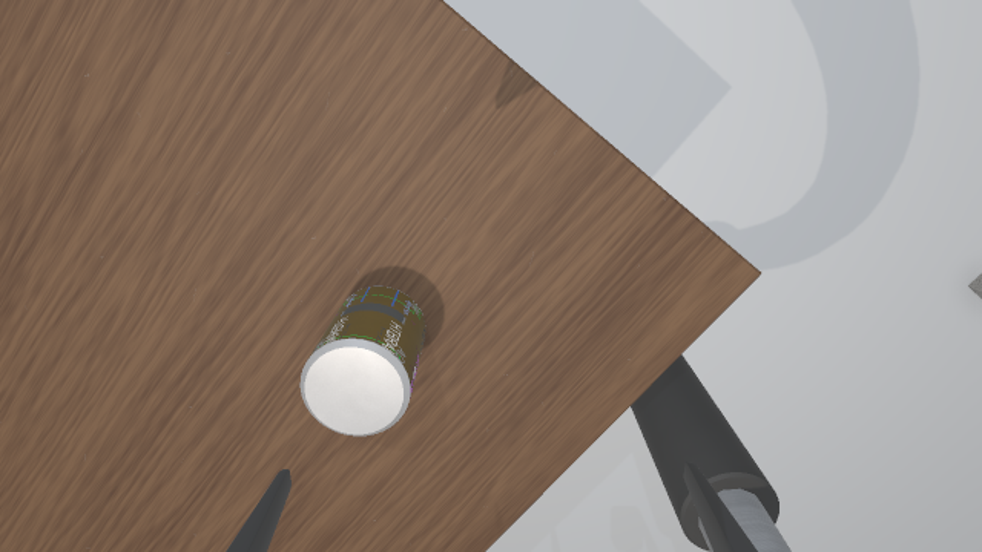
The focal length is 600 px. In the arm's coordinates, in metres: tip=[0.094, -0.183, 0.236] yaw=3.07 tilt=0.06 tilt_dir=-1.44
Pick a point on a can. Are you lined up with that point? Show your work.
Can: pixel (365, 362)
Spot straight below the gripper: (489, 207)
Error right in the picture ≈ -0.083 m
Error up in the picture ≈ -0.078 m
Picture right, in the arm's axes = (cos(yaw), sin(yaw)) = (cos(3.07), sin(3.07)) = (-0.997, 0.072)
Picture up, in the arm's axes = (-sin(yaw), cos(yaw)) = (-0.072, -0.997)
Move = error right × picture right + error up × picture up = -0.083 × (-0.997, 0.072) + (-0.078) × (-0.072, -0.997) = (0.088, 0.072) m
Goal = tip + move = (0.094, -0.183) + (0.088, 0.072) = (0.182, -0.111) m
Distance to move = √(0.088² + 0.072²) = 0.114 m
Lined up (within 0.02 m)? 0.114 ≥ 0.02, so no
